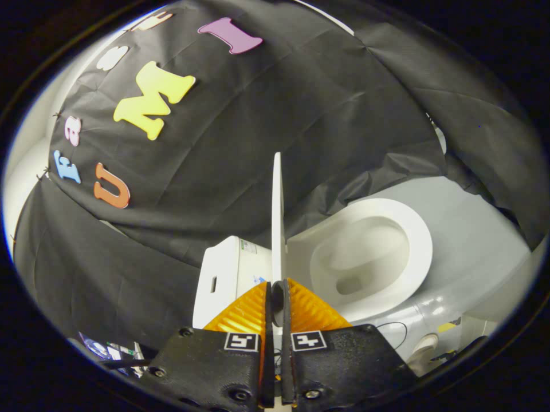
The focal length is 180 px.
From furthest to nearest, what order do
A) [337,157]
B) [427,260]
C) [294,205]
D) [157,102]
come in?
[294,205]
[337,157]
[157,102]
[427,260]

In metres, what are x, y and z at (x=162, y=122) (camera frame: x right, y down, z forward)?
(-0.559, -0.481, 0.698)

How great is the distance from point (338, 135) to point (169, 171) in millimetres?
968

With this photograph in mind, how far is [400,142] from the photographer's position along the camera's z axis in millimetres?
769

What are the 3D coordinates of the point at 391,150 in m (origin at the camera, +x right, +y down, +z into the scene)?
(0.659, -0.367, 0.856)

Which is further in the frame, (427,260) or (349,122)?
(349,122)

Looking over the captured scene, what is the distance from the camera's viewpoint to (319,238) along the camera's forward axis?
570 mm

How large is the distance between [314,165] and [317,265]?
0.676 meters

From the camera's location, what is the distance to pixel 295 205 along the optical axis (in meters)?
1.227

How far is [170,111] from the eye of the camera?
672 mm

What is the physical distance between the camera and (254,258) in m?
0.598

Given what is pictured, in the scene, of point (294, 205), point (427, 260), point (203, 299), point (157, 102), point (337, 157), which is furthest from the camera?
point (294, 205)

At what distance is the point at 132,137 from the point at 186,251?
41.57 inches

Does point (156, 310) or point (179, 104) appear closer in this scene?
point (179, 104)

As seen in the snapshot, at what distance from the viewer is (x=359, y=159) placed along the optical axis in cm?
99.4

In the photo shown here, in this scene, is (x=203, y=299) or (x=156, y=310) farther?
(x=156, y=310)

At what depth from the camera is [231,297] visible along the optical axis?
1.346ft

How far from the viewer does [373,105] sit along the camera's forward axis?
682 mm

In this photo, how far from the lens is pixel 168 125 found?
28.36 inches

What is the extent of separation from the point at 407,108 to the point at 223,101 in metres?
0.878

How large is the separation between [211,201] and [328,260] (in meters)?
0.800

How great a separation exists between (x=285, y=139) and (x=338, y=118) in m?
0.315

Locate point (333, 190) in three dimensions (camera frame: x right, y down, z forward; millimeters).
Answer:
(384, -121, 1178)
